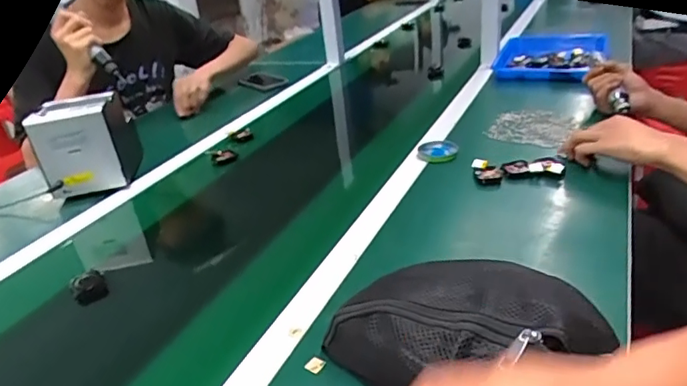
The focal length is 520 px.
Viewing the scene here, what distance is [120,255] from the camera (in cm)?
97.2

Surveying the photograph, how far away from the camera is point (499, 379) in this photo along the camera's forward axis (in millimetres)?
284

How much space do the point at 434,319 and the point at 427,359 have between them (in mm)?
34

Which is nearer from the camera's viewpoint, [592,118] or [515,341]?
[515,341]

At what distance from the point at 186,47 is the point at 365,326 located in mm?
1175

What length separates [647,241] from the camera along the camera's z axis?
0.84 meters

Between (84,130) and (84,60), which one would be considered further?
(84,60)

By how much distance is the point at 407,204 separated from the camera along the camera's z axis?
2.466 feet

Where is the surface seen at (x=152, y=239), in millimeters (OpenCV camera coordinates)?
(-395, 97, 1080)

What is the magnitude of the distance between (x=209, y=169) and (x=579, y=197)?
2.129 feet

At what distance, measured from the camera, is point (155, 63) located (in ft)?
4.57

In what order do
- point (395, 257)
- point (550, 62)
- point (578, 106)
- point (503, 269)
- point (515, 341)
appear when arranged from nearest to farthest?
point (515, 341) → point (503, 269) → point (395, 257) → point (578, 106) → point (550, 62)

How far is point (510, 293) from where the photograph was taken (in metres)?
0.44

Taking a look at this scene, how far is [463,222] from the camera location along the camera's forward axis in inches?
28.46

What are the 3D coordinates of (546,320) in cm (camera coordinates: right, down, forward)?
(15.6, 9.8, 40.2)

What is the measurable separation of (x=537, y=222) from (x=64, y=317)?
0.64m

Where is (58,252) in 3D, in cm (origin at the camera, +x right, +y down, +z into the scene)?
(-51.9, 10.8, 95.3)

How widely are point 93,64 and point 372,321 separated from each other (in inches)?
37.13

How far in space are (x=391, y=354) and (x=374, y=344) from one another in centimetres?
1.9

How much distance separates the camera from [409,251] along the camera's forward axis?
0.71m

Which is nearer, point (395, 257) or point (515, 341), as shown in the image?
point (515, 341)

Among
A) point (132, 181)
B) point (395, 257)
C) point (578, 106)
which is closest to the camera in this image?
point (395, 257)

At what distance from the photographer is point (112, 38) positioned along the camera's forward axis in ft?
4.30
